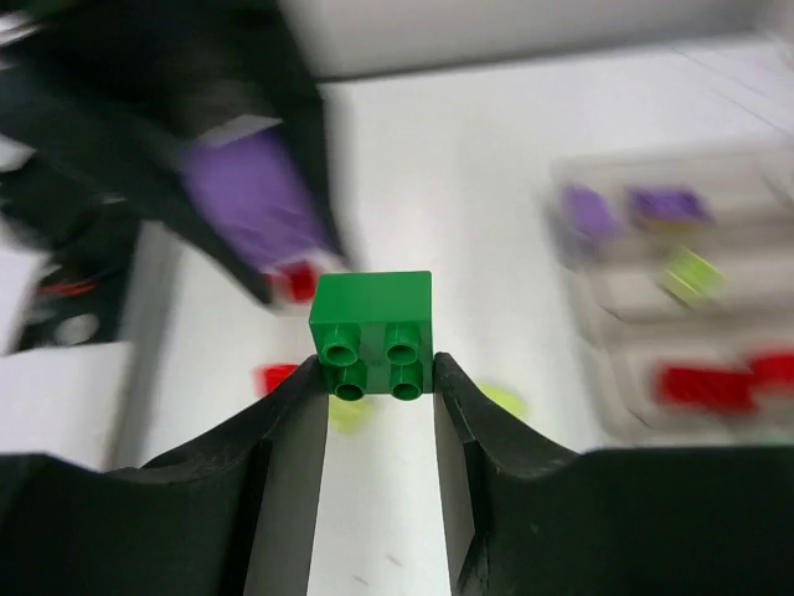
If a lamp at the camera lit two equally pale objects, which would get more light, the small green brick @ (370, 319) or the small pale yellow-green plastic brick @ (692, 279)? the small green brick
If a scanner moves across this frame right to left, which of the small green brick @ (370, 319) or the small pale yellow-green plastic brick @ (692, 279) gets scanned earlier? the small pale yellow-green plastic brick
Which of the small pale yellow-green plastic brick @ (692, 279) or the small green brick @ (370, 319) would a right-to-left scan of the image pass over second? the small green brick
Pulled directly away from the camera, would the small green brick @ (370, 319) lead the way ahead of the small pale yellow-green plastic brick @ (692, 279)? no
